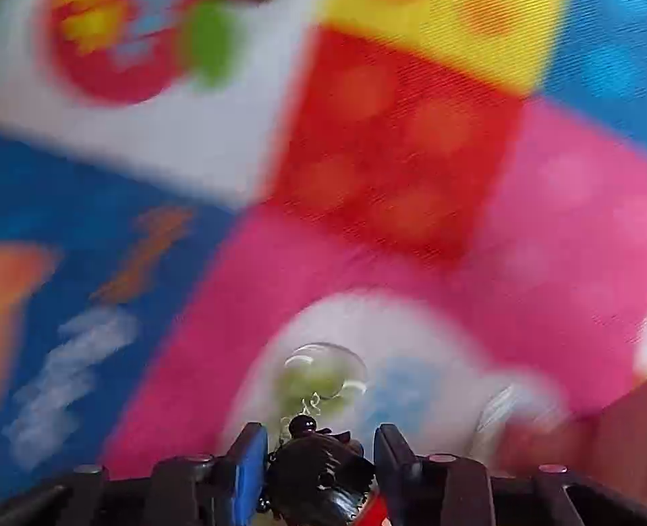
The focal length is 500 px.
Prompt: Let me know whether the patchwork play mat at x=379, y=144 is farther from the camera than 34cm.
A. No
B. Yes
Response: A

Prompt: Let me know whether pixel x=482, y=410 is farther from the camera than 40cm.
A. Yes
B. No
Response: B

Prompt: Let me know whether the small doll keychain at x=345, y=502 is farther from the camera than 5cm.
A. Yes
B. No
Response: A

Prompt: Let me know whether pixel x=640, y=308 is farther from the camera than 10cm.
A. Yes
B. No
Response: A

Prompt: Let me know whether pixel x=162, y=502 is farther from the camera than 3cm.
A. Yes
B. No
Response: A

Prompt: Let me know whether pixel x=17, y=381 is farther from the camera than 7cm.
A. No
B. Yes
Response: B

